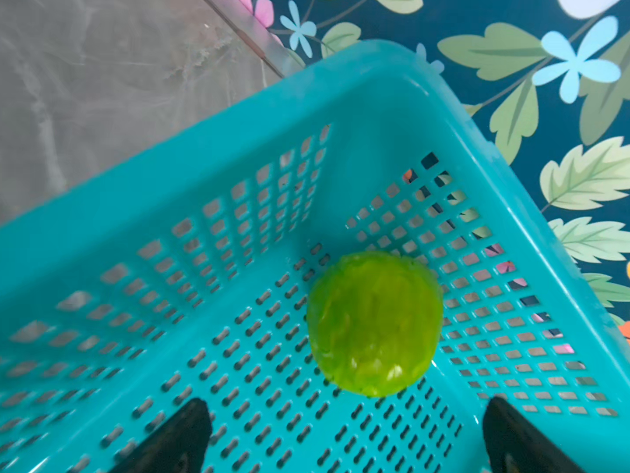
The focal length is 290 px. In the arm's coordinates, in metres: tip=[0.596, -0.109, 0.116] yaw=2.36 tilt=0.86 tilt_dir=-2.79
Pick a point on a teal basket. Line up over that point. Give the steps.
Teal basket: pixel (379, 117)
Spot straight below the gripper: (285, 379)
Error right in the picture ≈ 0.013 m
Error up in the picture ≈ 0.110 m
Picture right, in the arm's axes = (cos(yaw), sin(yaw)) = (cos(2.36), sin(2.36)) = (-0.710, 0.704)
Picture up, in the arm's axes = (-sin(yaw), cos(yaw)) = (-0.704, -0.710)
Move = error right × picture right + error up × picture up = 0.013 × (-0.710, 0.704) + 0.110 × (-0.704, -0.710) = (-0.087, -0.069) m
New position = tip + move = (0.596, -0.109) + (-0.087, -0.069) = (0.509, -0.178) m
Length of the move = √((-0.087)² + (-0.069)²) = 0.111 m
Lined up to begin with (within 0.02 m)? 0.111 ≥ 0.02, so no
